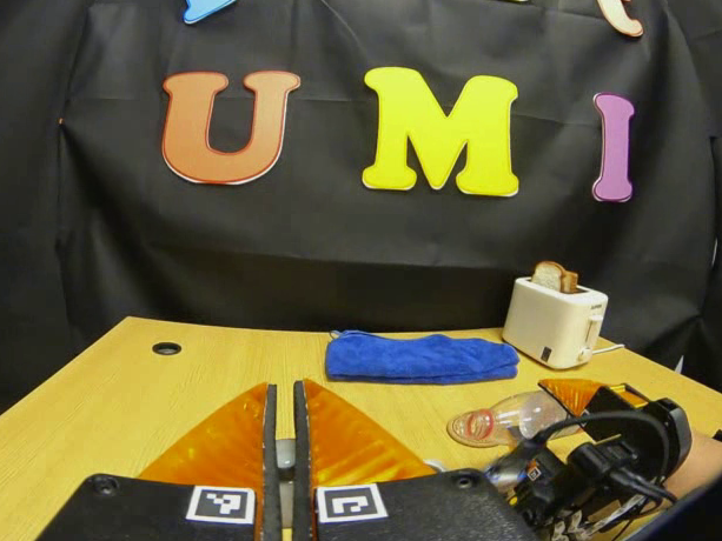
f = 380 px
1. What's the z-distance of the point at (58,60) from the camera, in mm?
497 millimeters
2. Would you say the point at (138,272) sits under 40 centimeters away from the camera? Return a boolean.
false
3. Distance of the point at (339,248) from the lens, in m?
0.722 meters
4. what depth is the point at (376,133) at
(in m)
0.707 meters
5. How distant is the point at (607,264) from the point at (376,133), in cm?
67.9 centimeters
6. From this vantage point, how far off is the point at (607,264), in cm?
81.1 centimeters
